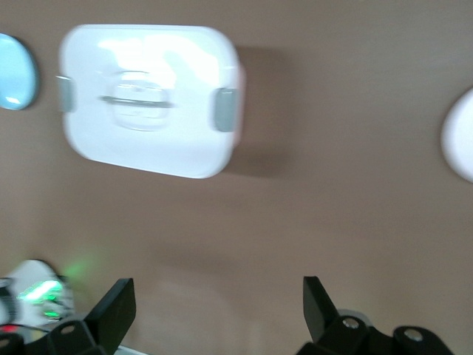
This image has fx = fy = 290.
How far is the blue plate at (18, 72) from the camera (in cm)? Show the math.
True span ≈ 16.7 cm
Edges: (19, 42), (19, 109)
Span in pixels = 109 - 42 = 67 px
Depth = focal length × true span / span in pixels = 290 × 16.7 / 67 = 72.3 cm
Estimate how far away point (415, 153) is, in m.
0.516
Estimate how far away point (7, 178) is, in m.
0.871
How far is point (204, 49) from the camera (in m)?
0.433
